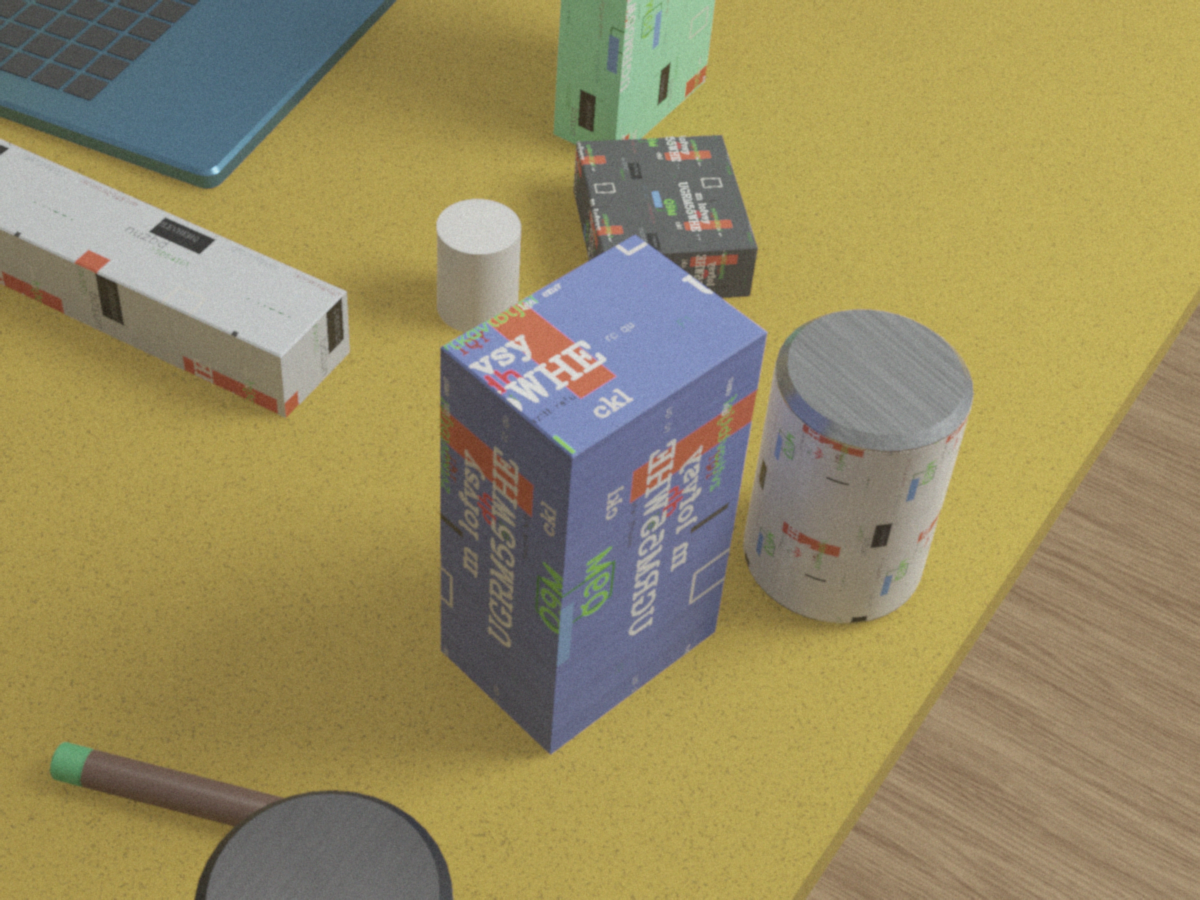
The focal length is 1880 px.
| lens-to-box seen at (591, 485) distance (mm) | 601 |
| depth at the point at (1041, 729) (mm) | 1553 |
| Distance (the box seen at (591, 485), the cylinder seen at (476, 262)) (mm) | 247 |
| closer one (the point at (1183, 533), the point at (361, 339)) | point at (361, 339) |
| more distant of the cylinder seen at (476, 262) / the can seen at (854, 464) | cylinder |
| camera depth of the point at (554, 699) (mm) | 676 |
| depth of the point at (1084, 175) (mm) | 961 |
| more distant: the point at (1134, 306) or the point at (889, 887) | point at (889, 887) |
